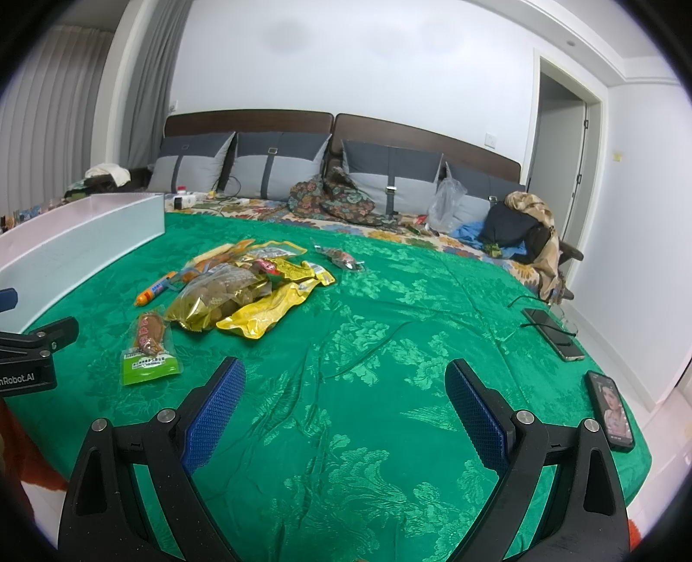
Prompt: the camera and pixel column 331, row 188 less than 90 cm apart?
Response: no

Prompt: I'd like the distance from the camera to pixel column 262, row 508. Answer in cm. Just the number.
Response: 12.4

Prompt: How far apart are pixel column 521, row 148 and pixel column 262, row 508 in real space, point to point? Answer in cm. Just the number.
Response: 211.8

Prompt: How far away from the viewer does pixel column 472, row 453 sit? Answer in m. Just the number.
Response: 0.179

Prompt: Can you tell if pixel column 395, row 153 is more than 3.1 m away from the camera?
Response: no

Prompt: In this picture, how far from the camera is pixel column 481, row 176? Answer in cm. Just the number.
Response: 133.7

